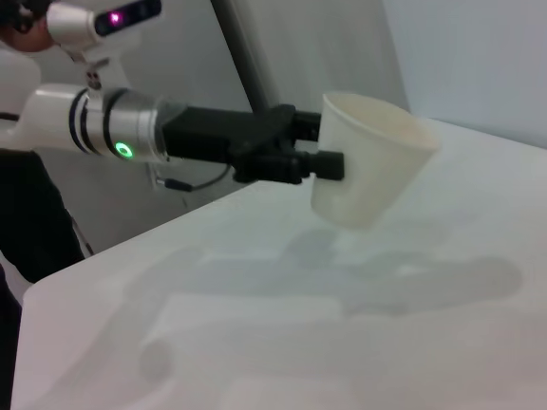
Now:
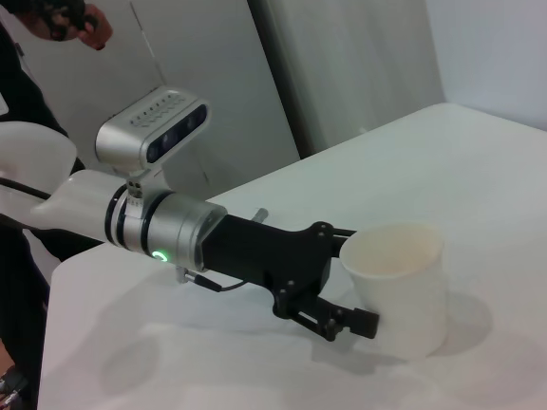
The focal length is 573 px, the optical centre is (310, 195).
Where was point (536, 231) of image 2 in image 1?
[497, 233]
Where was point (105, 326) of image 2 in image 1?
[78, 345]
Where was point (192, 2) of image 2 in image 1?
[164, 26]
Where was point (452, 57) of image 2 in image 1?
[416, 71]
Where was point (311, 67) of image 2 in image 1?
[284, 87]
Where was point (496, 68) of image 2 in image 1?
[457, 80]
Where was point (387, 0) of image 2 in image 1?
[355, 19]
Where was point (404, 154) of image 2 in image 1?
hidden
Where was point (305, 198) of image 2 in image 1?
[276, 212]
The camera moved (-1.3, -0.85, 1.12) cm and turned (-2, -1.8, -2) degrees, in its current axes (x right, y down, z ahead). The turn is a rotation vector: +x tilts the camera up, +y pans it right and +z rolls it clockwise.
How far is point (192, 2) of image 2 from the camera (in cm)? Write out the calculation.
Same point in image 1: (164, 26)
Lens distortion: small
Without the rotation = (164, 26) rotated by (2, 1.8, 2) degrees = (188, 1)
Disparity in x = 188 − 192 = -4 px, too small to triangulate
Estimated depth ≈ 203.5 cm
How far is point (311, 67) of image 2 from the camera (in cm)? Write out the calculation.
Same point in image 1: (284, 87)
Lens distortion: small
Without the rotation = (284, 87) rotated by (2, 1.8, 2) degrees = (306, 66)
Disparity in x = 306 − 311 = -5 px, too small to triangulate
Estimated depth ≈ 194.6 cm
